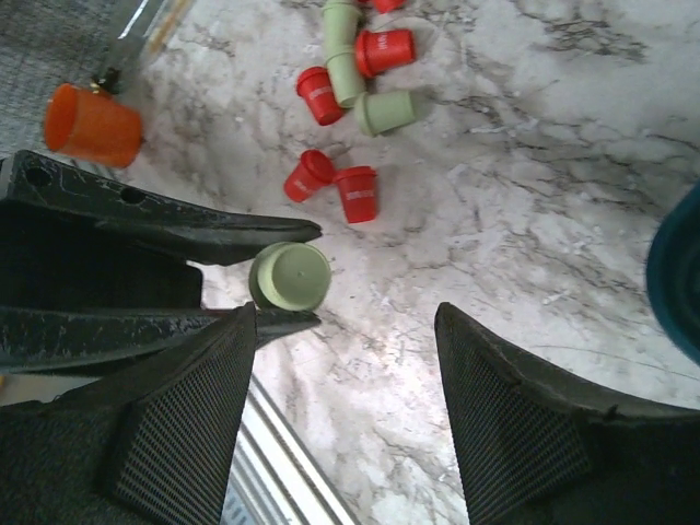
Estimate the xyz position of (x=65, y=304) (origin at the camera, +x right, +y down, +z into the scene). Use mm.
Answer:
(-118, 16, 175)

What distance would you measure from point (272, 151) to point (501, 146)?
225 millimetres

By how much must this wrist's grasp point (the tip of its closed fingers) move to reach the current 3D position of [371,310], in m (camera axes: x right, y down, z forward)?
(0.021, 0.019, 0.205)

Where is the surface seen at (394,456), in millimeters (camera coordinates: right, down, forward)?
(33, 149, 332)

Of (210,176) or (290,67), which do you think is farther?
(210,176)

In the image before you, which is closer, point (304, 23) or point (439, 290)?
point (439, 290)

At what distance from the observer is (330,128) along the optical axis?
392 millimetres

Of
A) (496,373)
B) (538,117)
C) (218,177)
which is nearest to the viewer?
(496,373)

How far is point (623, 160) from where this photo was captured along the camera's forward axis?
265mm

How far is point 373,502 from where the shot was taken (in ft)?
1.111

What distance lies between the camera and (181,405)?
0.272 feet

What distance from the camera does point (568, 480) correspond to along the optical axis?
0.061 metres

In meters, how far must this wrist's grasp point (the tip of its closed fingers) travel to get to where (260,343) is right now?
0.065

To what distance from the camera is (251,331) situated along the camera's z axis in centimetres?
13.9

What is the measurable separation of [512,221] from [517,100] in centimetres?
8.8

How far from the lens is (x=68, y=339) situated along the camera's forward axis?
0.506 feet

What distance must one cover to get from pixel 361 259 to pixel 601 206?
179mm

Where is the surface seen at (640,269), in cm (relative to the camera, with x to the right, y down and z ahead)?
(17.4, 0.3, 25.6)

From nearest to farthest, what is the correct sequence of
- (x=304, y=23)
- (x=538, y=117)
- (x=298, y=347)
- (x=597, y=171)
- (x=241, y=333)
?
(x=241, y=333) < (x=597, y=171) < (x=538, y=117) < (x=298, y=347) < (x=304, y=23)

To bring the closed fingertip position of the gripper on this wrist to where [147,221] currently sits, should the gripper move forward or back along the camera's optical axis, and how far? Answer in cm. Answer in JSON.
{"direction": "forward", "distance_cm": 2.7}

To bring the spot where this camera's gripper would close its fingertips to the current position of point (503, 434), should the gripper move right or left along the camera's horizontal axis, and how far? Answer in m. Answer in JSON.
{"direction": "right", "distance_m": 0.036}

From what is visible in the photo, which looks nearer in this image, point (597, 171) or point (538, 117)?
point (597, 171)

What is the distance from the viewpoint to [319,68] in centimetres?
37.1

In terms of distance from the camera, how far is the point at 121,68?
58.4cm

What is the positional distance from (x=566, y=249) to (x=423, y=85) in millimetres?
171

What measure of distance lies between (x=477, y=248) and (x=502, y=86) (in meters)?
0.119

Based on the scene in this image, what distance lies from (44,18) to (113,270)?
53.3 centimetres
